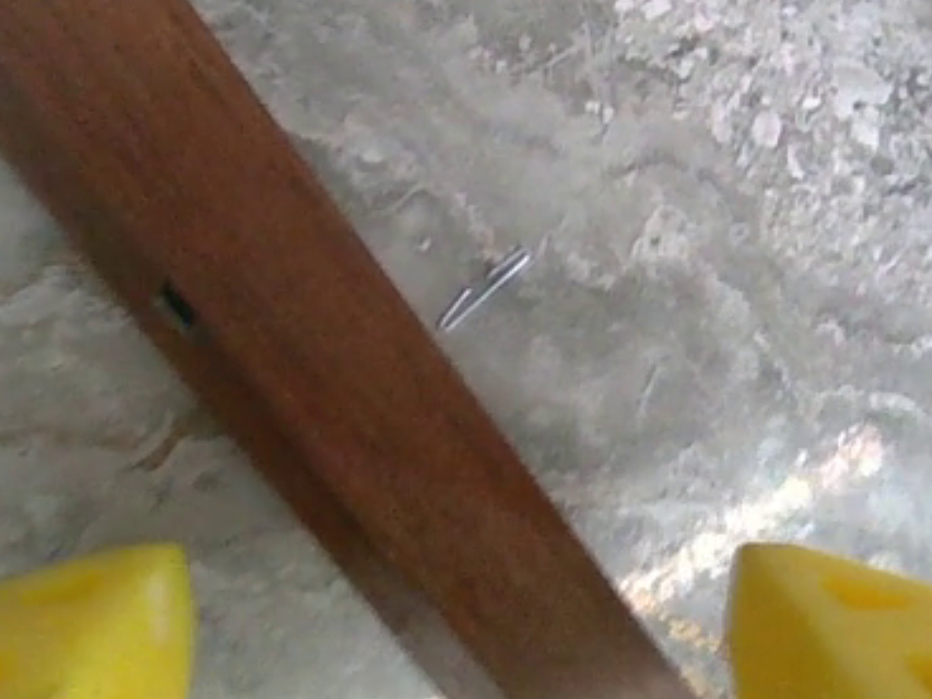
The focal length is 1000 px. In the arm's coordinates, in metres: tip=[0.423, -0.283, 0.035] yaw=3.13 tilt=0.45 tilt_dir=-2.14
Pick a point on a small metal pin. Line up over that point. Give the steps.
Small metal pin: at (484, 287)
Where the gripper would land: (440, 566)
Offset right in the image ~ 0.007 m
Offset up in the image ~ 0.028 m
Image right, in the arm's axes = (cos(yaw), sin(yaw)) = (cos(3.13), sin(3.13)) = (-1.000, 0.012)
Image up, in the arm's axes = (-sin(yaw), cos(yaw)) = (-0.012, -1.000)
Move = offset right * image right + offset up * image up = 0.007 * (-1.000, 0.012) + 0.028 * (-0.012, -1.000) = (-0.007, -0.028) m
New position = tip + move = (0.423, -0.283) + (-0.007, -0.028) = (0.416, -0.311) m
Length of the move = sqrt((-0.007)**2 + (-0.028)**2) = 0.029 m
Lined up to begin with (within 0.02 m)? 0.029 >= 0.02, so no
